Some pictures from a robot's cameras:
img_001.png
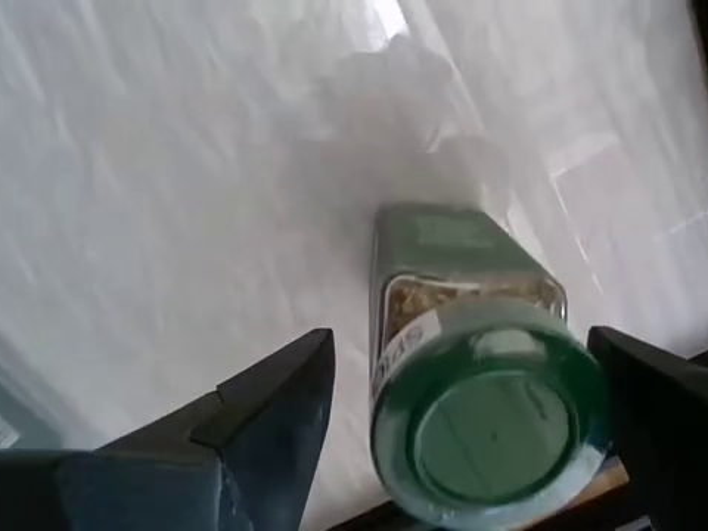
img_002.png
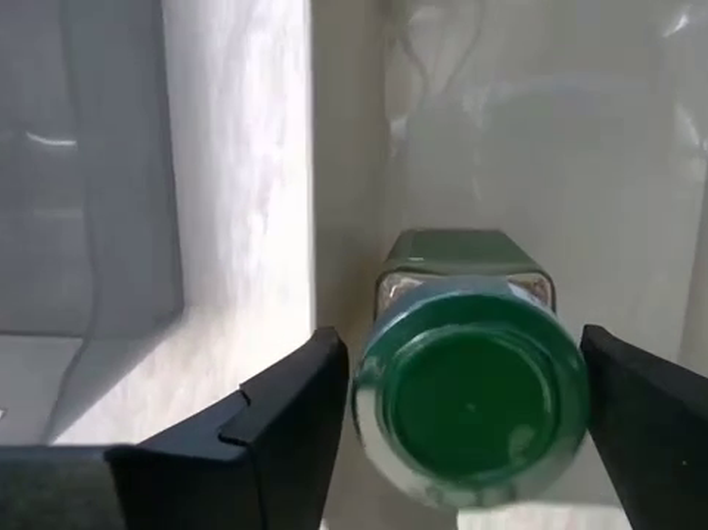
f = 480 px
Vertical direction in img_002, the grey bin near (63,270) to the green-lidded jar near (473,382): down.
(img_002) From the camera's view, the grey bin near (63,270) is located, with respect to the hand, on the left.
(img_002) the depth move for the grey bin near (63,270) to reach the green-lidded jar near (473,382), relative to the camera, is closer
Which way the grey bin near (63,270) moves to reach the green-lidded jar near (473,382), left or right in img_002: right.
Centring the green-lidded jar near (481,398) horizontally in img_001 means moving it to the left.
